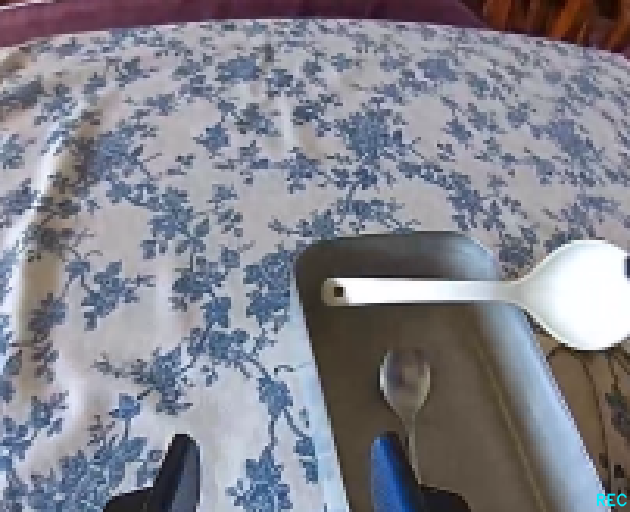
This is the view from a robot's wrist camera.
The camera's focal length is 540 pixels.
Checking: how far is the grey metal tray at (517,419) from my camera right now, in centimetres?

29 centimeters

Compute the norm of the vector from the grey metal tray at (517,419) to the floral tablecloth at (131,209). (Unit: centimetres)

31 centimeters

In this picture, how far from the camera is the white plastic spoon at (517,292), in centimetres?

27 centimeters

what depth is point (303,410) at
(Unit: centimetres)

29 centimeters

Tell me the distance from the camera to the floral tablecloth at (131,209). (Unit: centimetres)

39 centimeters

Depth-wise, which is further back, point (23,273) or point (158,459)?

point (23,273)

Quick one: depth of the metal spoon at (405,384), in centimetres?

30 centimeters

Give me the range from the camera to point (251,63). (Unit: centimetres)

57 centimeters

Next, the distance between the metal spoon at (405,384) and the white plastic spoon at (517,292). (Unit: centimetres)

8 centimeters

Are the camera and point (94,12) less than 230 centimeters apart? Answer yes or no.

yes

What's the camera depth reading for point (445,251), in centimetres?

33 centimeters

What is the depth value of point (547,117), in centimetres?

56 centimeters

